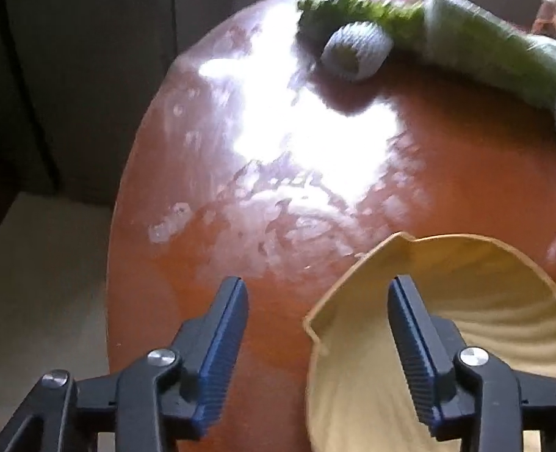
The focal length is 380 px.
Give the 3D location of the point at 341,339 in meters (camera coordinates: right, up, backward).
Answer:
(0.028, -0.052, -0.162)

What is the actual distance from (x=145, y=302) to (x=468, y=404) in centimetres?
15.9

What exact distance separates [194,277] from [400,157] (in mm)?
171

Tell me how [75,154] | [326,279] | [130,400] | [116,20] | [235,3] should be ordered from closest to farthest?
[130,400], [326,279], [116,20], [75,154], [235,3]

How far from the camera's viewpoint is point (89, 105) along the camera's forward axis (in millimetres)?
857

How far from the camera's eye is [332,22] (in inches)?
13.25

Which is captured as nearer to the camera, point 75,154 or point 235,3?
point 75,154

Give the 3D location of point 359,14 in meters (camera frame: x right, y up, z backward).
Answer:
(0.078, 0.211, -0.326)

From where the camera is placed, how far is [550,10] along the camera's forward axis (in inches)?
15.67

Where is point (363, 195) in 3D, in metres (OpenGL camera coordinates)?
(0.055, 0.019, -0.238)

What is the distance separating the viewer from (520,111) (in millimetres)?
329

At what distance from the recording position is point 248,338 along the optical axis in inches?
6.92

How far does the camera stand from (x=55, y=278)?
3.257ft

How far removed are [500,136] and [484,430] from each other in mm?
318

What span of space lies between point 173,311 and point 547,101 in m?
0.412

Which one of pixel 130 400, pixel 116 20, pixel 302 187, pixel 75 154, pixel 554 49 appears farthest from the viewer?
pixel 75 154

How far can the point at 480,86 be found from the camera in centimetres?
35.3

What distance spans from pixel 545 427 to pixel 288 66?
1.147ft

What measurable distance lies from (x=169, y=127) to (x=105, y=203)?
1.016m

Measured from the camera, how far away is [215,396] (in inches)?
3.30

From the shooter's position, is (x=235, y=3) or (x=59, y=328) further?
(x=235, y=3)

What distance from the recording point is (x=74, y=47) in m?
0.724

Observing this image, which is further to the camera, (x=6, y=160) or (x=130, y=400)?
(x=6, y=160)
